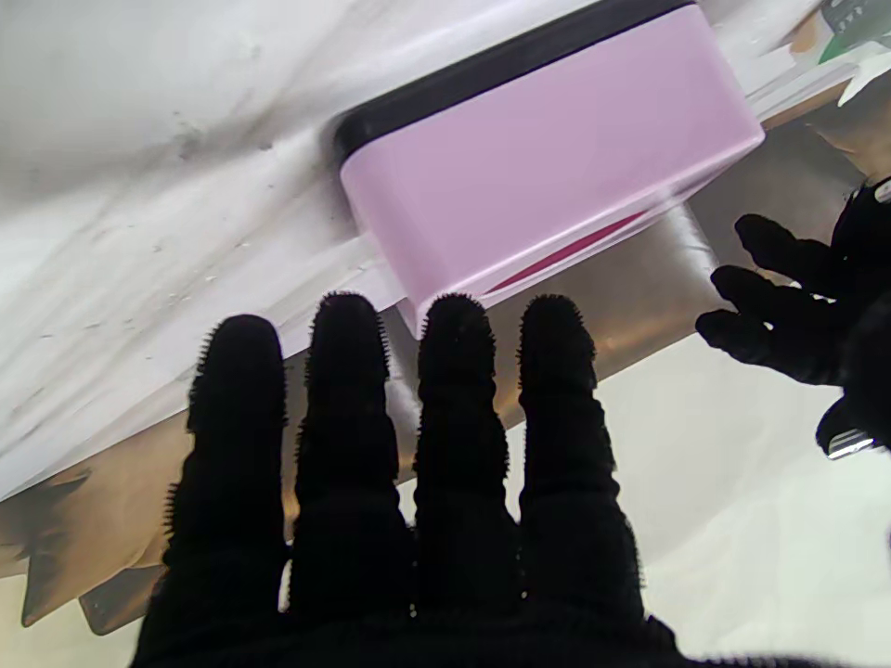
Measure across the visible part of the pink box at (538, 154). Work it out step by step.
True size ≈ 16.1 cm
Edges: (366, 231), (729, 70)
Size in the image = sqrt((729 - 366)^2 + (231 - 70)^2) = 397 px
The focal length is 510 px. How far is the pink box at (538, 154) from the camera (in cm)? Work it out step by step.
Depth = focal length * true size / size in the image = 510 * 16.1 / 397 = 20.7 cm
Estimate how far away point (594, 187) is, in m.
0.20
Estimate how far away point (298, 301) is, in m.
0.38
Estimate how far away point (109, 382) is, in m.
0.33
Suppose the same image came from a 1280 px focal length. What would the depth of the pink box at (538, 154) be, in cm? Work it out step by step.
Depth = focal length * true size / size in the image = 1280 * 16.1 / 397 = 51.9 cm
